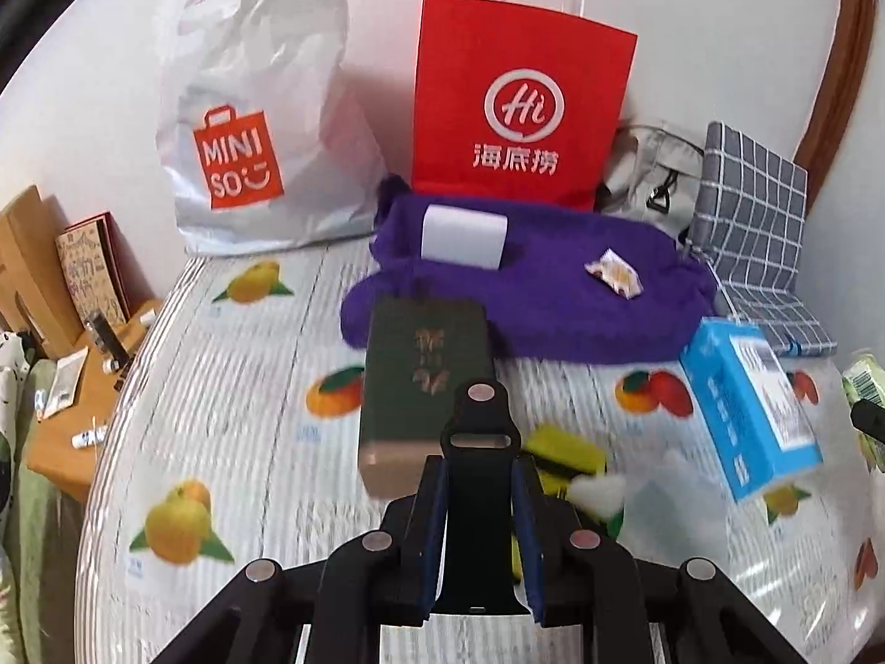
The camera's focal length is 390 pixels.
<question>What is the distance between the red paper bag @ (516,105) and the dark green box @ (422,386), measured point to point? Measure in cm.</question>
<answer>31.8 cm</answer>
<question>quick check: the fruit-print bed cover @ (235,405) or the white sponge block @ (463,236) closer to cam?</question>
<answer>the fruit-print bed cover</answer>
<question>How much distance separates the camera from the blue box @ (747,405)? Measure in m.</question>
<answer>0.250 m</answer>
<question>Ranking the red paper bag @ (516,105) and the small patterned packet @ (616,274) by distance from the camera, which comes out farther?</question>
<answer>the small patterned packet</answer>
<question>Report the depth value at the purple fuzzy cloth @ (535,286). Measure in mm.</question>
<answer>378 mm</answer>
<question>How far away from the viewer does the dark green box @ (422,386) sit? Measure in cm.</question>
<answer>21.3 cm</answer>
